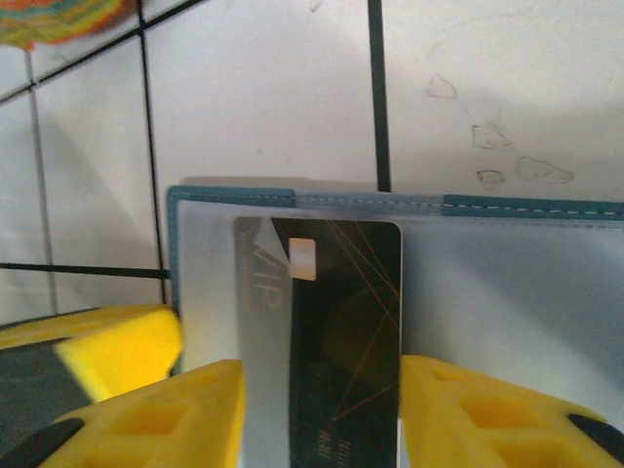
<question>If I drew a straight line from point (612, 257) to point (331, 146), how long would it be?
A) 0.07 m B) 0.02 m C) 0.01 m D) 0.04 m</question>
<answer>A</answer>
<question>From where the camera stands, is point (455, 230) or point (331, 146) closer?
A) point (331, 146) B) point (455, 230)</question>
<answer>B</answer>
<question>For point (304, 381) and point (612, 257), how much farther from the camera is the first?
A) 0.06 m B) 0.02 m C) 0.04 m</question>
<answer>C</answer>
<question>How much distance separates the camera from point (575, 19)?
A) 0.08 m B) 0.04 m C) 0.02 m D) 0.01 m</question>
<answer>A</answer>
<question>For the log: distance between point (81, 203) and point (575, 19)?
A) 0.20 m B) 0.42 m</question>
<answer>A</answer>
